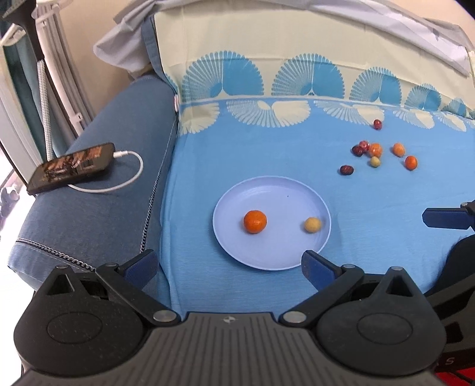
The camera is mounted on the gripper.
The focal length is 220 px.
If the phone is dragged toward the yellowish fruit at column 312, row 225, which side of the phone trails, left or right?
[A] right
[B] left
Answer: [B] left
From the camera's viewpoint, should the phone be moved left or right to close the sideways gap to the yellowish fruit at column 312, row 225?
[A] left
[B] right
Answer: [B] right
